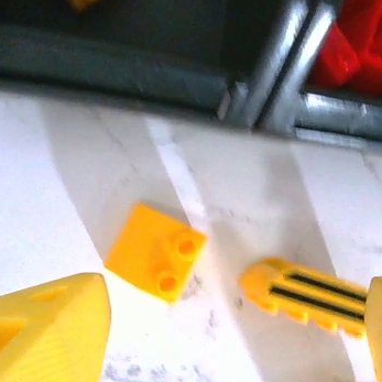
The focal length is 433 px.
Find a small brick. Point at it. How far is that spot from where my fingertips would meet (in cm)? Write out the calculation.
Where the fingertips would meet: pixel (238, 298), depth ≈ 9.5 cm
Small brick: pixel (155, 250), depth ≈ 17.9 cm
Ahead = object depth − fingertip depth = 17.9 − 9.5 = 8.4 cm
Right of the fingertips ≈ -3.4 cm
Down from the fingertips ≈ 0.6 cm
Distance = √(ahead² + right² + down²) = √(8.4² + (-3.4)² + 0.6²) = 9.1 cm
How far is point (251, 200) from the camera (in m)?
0.218
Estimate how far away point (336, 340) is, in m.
0.228
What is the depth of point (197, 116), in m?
0.177
